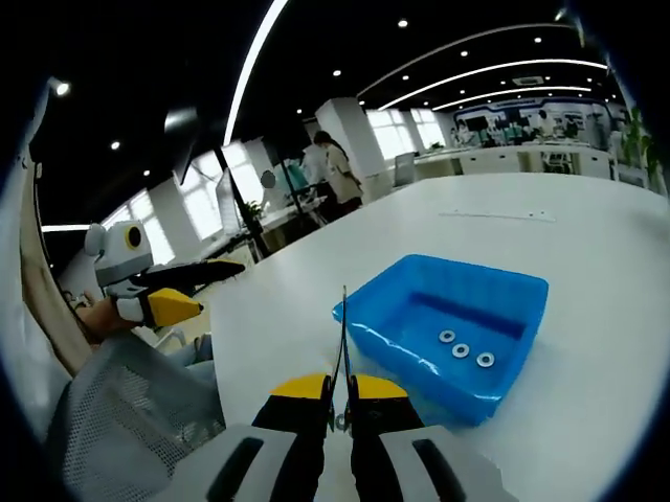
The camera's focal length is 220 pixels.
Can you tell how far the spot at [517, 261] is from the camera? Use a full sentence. Along the camera's viewing axis, the spot at [517, 261] is 23.1 cm out.
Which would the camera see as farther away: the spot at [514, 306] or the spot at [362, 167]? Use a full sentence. Given the spot at [514, 306] and the spot at [362, 167], the farther one from the lens is the spot at [362, 167].
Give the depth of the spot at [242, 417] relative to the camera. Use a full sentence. The spot at [242, 417] sits 17.7 cm from the camera.
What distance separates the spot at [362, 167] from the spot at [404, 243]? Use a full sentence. In the real scene, the spot at [362, 167] and the spot at [404, 243] are separated by 364.7 cm, point to point.
